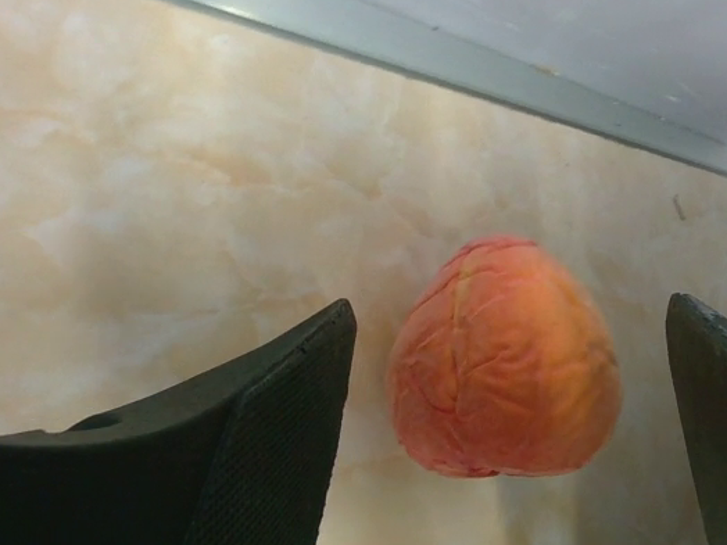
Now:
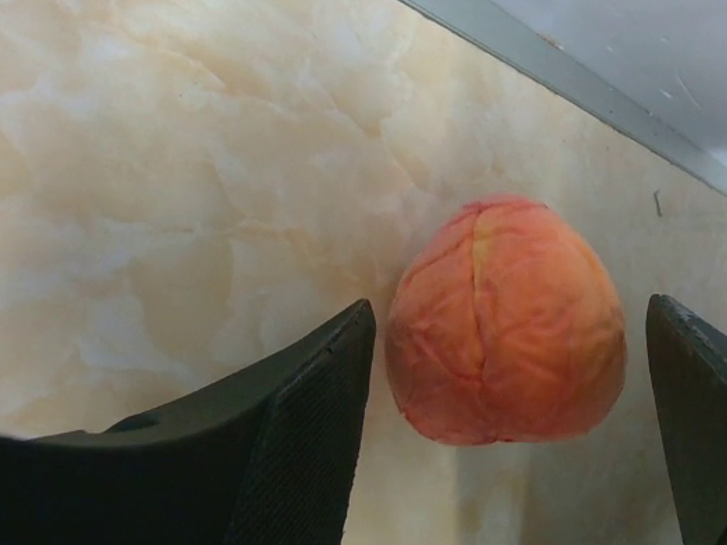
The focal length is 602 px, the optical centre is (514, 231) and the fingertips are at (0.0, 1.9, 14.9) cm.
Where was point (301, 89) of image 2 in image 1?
[299, 168]
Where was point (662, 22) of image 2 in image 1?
[649, 34]
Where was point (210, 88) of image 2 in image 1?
[216, 183]
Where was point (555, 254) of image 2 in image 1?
[526, 289]
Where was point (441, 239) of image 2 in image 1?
[436, 280]
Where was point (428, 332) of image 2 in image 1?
[413, 367]
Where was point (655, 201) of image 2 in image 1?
[675, 206]
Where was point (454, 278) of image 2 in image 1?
[438, 316]
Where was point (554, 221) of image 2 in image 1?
[534, 256]
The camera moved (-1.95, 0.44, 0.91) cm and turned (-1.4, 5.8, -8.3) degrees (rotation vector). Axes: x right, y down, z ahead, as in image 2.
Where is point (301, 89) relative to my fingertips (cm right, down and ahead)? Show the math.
In image 1: (299, 168)
Lens distortion: small
Without the rotation = (299, 168) rotated by (1.4, -5.8, 8.3) degrees = (240, 114)
Parallax in x = 240 - 301 = -61 px
Pixels from centre = 240 - 514 = -274 px
Depth = (focal length * move right - pixels from centre * move ahead) / parallax = (602 * (-1.95) - (-274) * 0.91) / (-61) = (-1173.9 - (-249.34)) / (-61) = -924.56 / (-61) = 15.2 cm
Right of the camera = (x - centre x) * depth / focal length = (301 - 514) * 15.2 / 602 = -5.4 cm
Down from the camera = (y - centre y) * depth / focal length = (89 - 231) * 15.2 / 602 = -3.6 cm
Offset = (right, down, depth) - fingertips = (-5.4, -3.6, 15.2) - (0.0, 1.9, 14.9) = (-5.4, -5.5, 0.3) cm
Would the fingertips close on that exact spot? no
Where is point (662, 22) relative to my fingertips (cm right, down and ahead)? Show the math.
In image 1: (649, 34)
Lens distortion: small
Without the rotation = (649, 34) rotated by (1.4, -5.8, 8.3) degrees = (615, 39)
Parallax in x = 615 - 662 = -47 px
Pixels from centre = 615 - 514 = 101 px
Depth = (focal length * move right - pixels from centre * move ahead) / parallax = (602 * (-1.95) - 101 * 0.91) / (-47) = (-1173.9 - 91.91) / (-47) = -1265.81 / (-47) = 26.9 cm
Right of the camera = (x - centre x) * depth / focal length = (662 - 514) * 26.9 / 602 = 6.6 cm
Down from the camera = (y - centre y) * depth / focal length = (22 - 231) * 26.9 / 602 = -9.3 cm
Offset = (right, down, depth) - fingertips = (6.6, -9.3, 26.9) - (0.0, 1.9, 14.9) = (6.6, -11.2, 12.0) cm
Would the fingertips close on that exact spot? no
